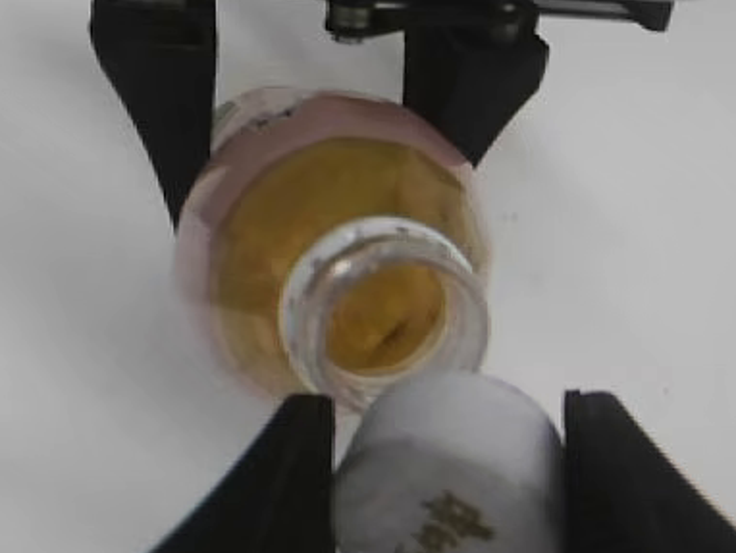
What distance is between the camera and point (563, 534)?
0.111m

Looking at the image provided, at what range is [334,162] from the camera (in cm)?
17.5

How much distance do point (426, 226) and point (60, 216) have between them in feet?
0.646

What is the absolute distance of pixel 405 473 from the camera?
11.1 cm

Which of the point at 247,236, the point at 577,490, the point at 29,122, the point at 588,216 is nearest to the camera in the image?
the point at 577,490

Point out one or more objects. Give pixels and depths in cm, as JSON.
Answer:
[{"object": "cap", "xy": [447, 500], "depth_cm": 11.0}]

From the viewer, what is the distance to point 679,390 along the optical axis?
42.3cm

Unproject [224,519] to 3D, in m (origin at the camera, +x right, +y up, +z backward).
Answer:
(-0.013, -0.022, -0.090)

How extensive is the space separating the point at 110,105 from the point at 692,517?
0.938ft

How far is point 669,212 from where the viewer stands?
415 millimetres

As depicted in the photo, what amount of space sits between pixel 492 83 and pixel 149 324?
17.1 cm

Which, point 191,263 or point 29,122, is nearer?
point 191,263

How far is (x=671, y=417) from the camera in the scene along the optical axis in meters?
0.423

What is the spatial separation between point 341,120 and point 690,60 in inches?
11.14

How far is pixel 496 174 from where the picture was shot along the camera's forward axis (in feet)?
1.264

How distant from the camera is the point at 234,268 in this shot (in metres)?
0.173

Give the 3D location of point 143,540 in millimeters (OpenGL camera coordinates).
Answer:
(-78, -93, -346)

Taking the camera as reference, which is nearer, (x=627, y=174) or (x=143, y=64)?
(x=143, y=64)
